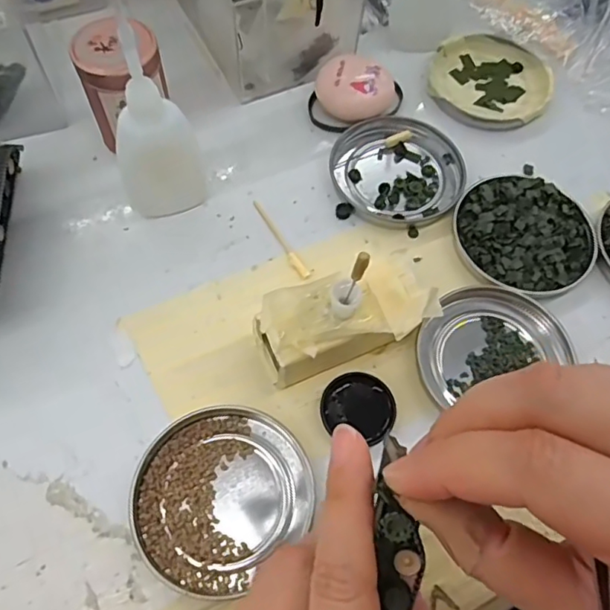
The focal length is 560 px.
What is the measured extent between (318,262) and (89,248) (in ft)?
0.419

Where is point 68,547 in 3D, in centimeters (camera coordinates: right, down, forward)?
(-10.3, 10.6, 24.3)

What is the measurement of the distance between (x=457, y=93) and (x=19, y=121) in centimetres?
28.0

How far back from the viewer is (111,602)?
234 mm

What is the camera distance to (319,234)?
0.321m

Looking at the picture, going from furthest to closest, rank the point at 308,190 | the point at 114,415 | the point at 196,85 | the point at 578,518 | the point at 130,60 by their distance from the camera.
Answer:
the point at 196,85, the point at 308,190, the point at 114,415, the point at 130,60, the point at 578,518

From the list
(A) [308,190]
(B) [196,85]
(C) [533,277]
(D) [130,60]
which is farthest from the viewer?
(B) [196,85]

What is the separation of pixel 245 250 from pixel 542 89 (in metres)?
0.227

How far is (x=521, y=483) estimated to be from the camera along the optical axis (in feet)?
0.426

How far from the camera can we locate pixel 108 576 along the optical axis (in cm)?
23.9

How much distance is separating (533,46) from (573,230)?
15.0 cm

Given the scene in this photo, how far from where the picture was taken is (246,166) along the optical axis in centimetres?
34.1

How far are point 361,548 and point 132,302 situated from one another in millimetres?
189

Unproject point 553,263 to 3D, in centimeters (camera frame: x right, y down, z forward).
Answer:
(13.6, -2.3, 30.6)

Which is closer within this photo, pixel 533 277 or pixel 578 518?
pixel 578 518

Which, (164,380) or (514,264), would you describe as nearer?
(164,380)

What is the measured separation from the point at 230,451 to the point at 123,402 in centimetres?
5.9

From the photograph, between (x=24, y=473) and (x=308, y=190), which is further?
(x=308, y=190)

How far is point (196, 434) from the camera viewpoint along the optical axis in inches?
10.40

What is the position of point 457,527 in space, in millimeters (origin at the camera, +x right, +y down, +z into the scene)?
(41, 60, 151)

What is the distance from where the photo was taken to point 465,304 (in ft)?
0.997

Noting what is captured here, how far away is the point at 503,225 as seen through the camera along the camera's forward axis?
0.314 metres

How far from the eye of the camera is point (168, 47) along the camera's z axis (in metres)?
0.384
